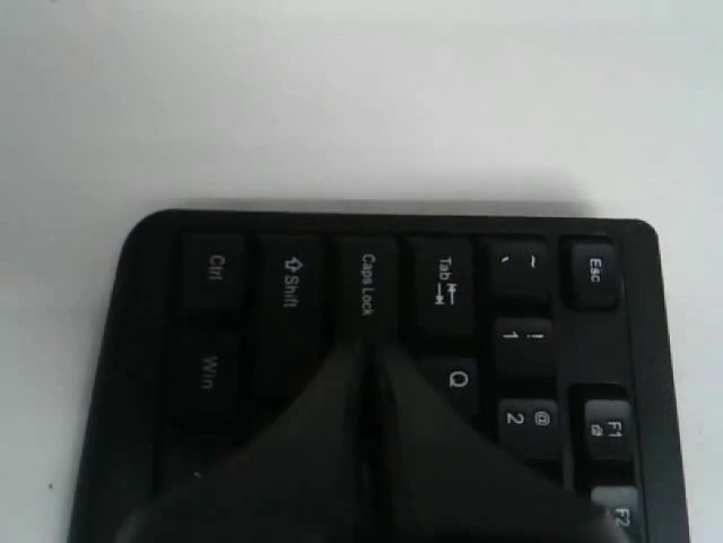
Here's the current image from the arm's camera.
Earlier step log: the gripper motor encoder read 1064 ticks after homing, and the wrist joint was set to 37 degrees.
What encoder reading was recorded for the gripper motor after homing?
The gripper motor encoder read 1064 ticks after homing.

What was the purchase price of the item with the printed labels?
It cannot be determined from the photo.

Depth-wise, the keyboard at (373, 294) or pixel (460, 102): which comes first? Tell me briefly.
Between the keyboard at (373, 294) and pixel (460, 102), the lens is nearest to the keyboard at (373, 294).

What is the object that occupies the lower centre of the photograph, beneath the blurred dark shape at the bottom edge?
A black computer keyboard.

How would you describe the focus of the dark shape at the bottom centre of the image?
The dark shape at the bottom centre is blurred and out of focus.

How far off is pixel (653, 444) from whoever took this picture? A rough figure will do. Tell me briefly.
Measured from the camera, pixel (653, 444) is 136 mm away.

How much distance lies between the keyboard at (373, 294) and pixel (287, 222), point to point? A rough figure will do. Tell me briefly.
The keyboard at (373, 294) and pixel (287, 222) sit about 30 mm from each other.

